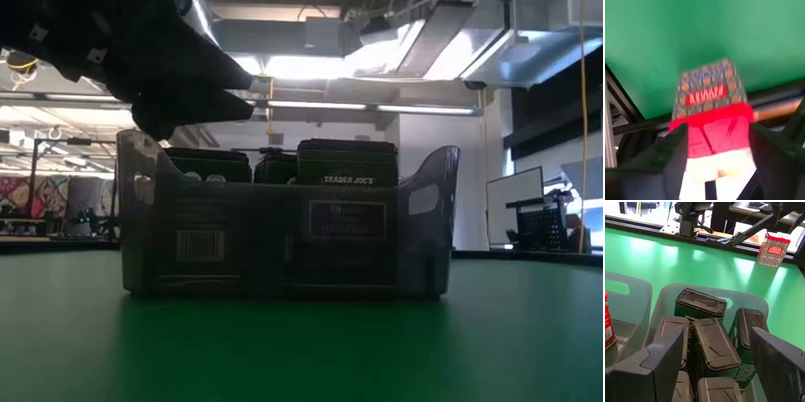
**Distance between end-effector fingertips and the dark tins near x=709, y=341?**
2.0 inches

